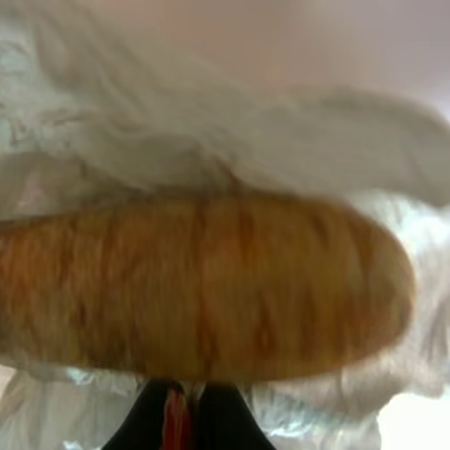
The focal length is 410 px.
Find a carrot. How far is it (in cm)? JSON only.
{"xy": [238, 288], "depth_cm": 7.4}
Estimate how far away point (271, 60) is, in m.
0.071
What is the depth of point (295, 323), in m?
0.077
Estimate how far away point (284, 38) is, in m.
0.070
